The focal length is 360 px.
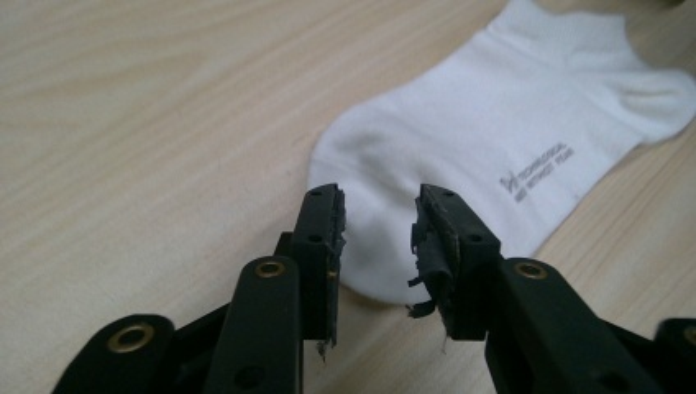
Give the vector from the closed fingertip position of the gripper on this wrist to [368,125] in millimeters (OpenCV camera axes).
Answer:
(-2, -35, 24)

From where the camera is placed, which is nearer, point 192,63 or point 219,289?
point 219,289

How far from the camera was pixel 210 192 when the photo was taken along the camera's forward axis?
12.5 cm

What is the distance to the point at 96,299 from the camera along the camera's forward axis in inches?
4.20

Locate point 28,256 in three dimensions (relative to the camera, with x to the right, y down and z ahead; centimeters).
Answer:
(-9.9, 1.9, 11.0)

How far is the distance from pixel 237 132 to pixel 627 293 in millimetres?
152

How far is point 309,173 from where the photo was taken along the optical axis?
13.1cm

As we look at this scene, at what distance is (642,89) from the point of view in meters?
0.17

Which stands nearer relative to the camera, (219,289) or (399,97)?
(219,289)

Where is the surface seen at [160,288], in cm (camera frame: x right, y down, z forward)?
(-5.8, 2.8, 11.0)

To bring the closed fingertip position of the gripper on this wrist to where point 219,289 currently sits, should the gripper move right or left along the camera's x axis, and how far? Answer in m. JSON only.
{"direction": "left", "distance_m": 0.050}

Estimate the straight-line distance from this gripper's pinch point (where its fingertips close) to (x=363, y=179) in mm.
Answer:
14

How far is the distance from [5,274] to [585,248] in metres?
0.19

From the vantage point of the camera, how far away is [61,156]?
12.5cm

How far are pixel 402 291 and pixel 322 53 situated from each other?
4.34 inches

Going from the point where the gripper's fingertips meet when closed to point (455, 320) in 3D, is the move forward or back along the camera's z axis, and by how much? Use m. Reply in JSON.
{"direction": "back", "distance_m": 0.041}

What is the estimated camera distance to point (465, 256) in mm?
70

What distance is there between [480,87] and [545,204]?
0.06m

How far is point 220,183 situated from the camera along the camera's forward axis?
0.416ft

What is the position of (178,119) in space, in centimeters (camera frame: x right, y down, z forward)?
(-6.6, -3.0, 13.7)

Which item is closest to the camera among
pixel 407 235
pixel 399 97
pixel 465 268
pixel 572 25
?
pixel 465 268

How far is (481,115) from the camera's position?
0.494 ft

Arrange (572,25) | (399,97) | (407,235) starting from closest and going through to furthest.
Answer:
(407,235) < (399,97) < (572,25)

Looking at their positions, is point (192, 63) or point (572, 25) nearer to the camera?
point (192, 63)

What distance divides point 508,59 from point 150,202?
0.16 metres

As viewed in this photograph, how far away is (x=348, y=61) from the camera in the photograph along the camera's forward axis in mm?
157

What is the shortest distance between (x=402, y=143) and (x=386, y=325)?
0.06 meters
